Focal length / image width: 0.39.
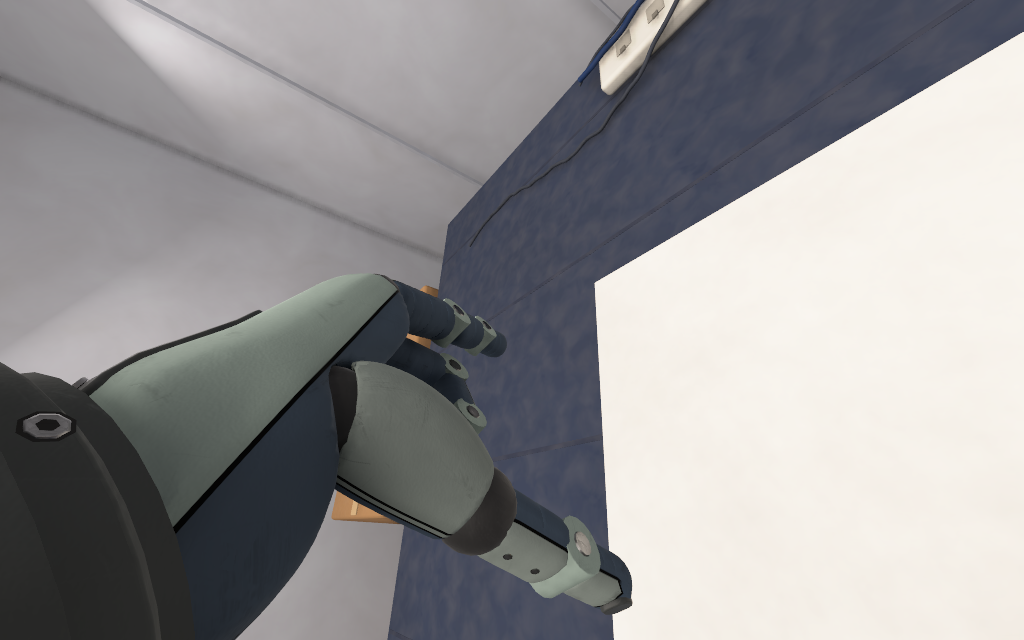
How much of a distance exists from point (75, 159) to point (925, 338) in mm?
2443

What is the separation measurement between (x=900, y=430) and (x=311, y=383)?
450mm

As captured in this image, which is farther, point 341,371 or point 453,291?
point 453,291

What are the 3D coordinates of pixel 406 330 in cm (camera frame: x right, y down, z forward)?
(-2.7, 0.3, 10.7)

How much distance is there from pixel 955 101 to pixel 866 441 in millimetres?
315

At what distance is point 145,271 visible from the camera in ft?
5.282

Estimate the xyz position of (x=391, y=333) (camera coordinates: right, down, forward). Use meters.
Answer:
(-0.029, 0.003, 0.101)

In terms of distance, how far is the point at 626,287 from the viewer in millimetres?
657

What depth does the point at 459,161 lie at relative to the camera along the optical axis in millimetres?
1825

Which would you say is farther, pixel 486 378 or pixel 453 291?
pixel 453 291

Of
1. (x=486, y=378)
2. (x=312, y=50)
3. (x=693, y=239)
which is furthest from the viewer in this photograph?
(x=312, y=50)

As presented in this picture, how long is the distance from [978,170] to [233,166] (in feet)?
7.647

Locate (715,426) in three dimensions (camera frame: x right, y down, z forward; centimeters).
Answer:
(22.7, 11.9, 47.3)

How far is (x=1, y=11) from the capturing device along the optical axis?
1.365 meters

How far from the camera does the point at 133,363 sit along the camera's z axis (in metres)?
0.062

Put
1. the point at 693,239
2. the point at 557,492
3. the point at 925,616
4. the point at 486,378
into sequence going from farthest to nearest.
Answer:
the point at 486,378
the point at 557,492
the point at 693,239
the point at 925,616

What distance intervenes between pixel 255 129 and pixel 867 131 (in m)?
1.998

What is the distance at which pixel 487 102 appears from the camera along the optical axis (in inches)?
61.93

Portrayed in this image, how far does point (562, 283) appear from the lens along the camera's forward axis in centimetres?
80.9

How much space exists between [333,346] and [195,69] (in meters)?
2.011

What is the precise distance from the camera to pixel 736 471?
44.0 centimetres

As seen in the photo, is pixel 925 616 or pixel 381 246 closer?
pixel 925 616

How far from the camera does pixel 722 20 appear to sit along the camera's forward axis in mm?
665
